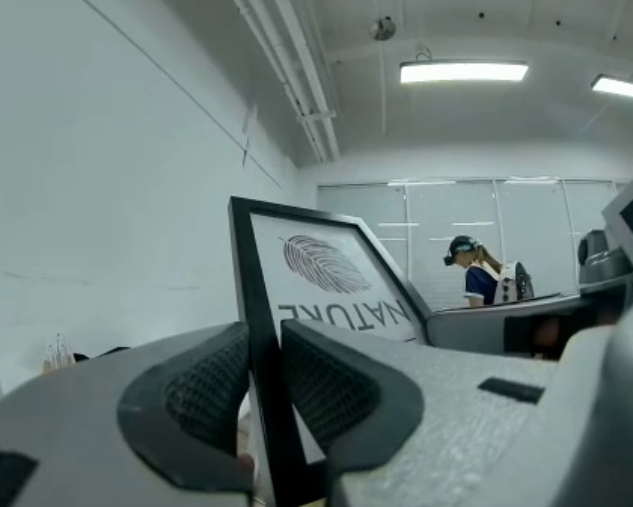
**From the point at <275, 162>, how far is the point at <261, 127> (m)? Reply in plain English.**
In the real scene, the point at <275, 162> and the point at <261, 127> are separated by 0.42 m, point to point.

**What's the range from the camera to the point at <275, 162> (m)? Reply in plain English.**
The range from the camera to the point at <275, 162> is 2.23 m.

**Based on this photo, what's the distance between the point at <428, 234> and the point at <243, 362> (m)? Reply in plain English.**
Straight-line distance, the point at <428, 234> to the point at <243, 362>: 2.89 m.

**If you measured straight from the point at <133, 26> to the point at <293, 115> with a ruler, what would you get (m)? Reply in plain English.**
The distance separating the point at <133, 26> and the point at <293, 115> is roughly 2.43 m.

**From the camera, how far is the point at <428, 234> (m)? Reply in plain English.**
The distance between the lens and the point at <428, 234> is 2.65 m.

